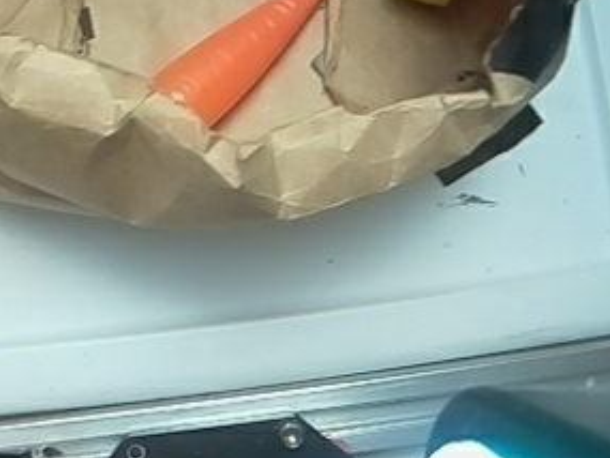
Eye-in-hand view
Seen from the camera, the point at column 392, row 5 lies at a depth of 12.2 inches.
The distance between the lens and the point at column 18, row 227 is 11.1 inches.
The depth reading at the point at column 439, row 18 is 12.1 inches.
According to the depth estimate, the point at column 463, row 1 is 12.0 inches from the camera.
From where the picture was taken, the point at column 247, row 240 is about 11.9 inches away.
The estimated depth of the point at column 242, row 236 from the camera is 11.9 inches.
